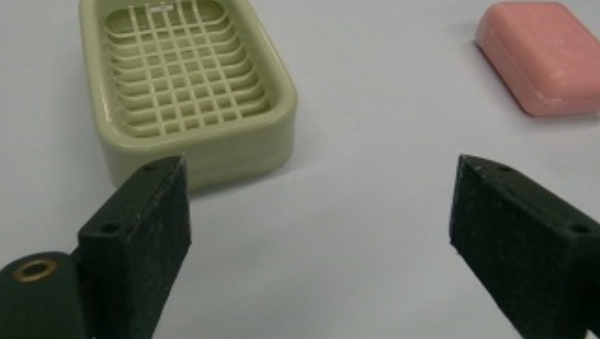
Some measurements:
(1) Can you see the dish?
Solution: yes
